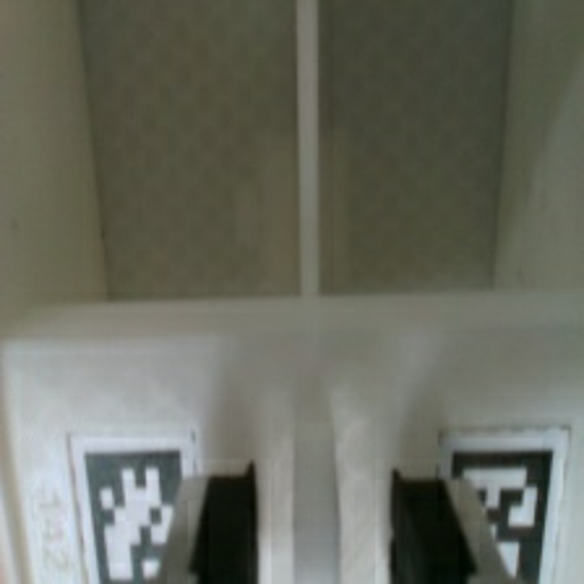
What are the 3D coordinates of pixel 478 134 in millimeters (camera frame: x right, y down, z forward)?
(55, -26, 124)

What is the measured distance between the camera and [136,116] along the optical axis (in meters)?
0.12

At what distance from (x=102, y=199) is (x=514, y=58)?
4.91 inches

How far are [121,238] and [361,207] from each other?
76 mm

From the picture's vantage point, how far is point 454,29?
0.389 feet

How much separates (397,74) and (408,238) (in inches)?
1.13

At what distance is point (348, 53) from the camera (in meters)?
0.12

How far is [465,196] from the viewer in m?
0.13

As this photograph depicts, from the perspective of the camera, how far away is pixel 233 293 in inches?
5.30

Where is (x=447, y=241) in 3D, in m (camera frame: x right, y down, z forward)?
(0.048, -0.008, 0.131)

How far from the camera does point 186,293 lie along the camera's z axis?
0.441 ft

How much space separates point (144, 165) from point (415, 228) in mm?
85

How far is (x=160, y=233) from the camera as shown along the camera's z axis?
0.13 meters

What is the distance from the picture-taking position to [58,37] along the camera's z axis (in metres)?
0.10

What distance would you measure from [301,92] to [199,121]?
3.1cm

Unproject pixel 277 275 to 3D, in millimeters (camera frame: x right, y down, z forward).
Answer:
(-6, -2, 133)

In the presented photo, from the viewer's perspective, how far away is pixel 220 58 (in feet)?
0.39

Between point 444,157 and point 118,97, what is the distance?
9.8 centimetres
